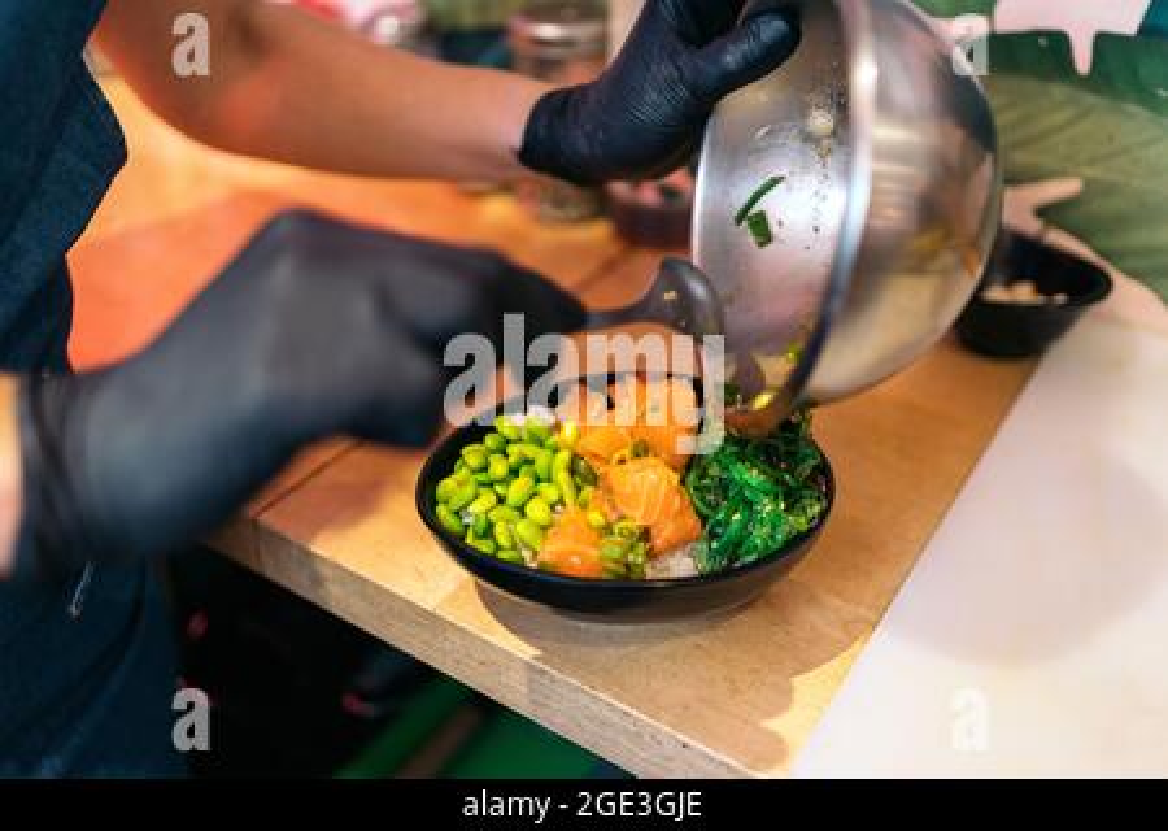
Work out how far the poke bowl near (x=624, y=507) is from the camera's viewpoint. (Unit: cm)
75.6

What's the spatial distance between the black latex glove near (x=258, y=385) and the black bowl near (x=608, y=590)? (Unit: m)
0.179

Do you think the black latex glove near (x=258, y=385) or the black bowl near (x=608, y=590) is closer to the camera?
black latex glove

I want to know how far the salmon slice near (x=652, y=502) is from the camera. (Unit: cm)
75.1

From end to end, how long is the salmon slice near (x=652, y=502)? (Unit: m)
0.047

